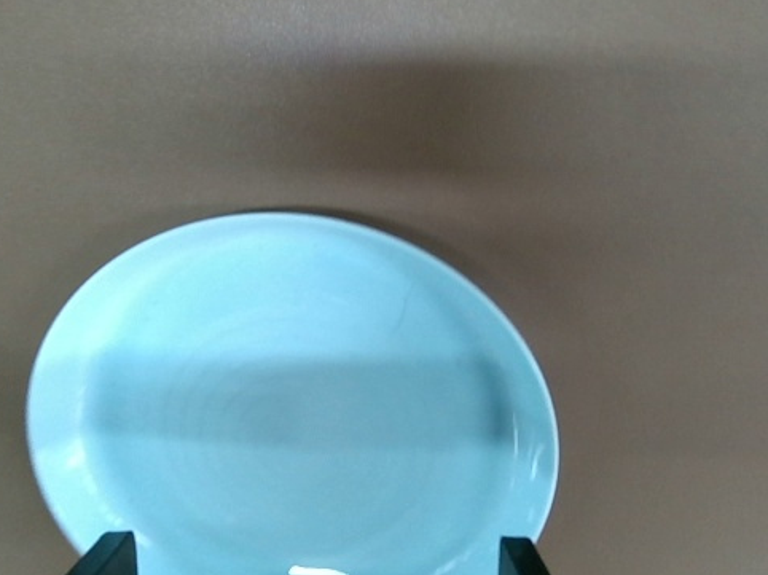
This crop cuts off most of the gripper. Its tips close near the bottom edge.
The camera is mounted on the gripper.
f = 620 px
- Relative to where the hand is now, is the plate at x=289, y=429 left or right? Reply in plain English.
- From what I can see, left.
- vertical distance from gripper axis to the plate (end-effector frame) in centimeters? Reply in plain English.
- About 1.4 cm up.
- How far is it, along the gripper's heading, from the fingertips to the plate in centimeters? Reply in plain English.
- About 7.0 cm, forward only.
